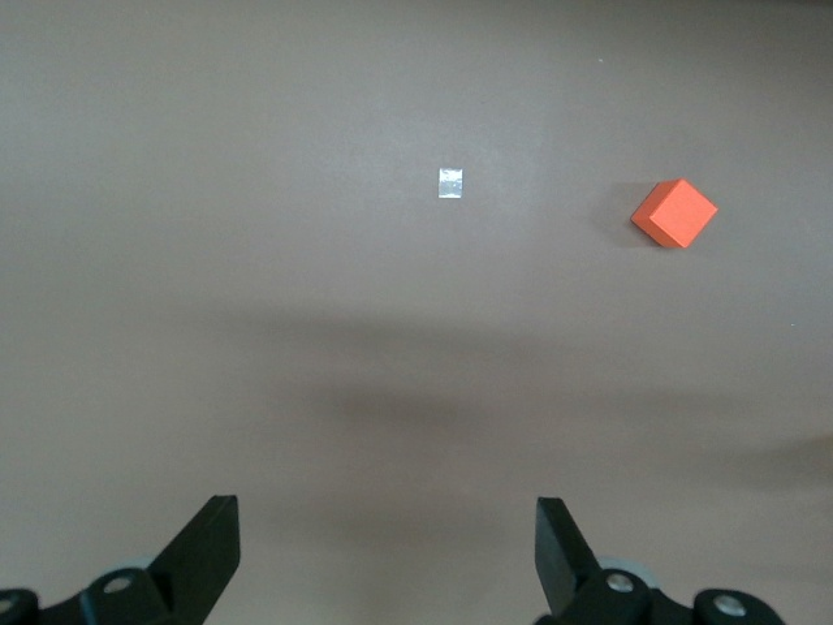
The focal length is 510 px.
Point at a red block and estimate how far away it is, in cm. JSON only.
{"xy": [674, 214], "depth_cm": 49.0}
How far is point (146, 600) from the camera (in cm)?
9.9
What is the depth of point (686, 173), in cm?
53.0
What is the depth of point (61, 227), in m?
0.539
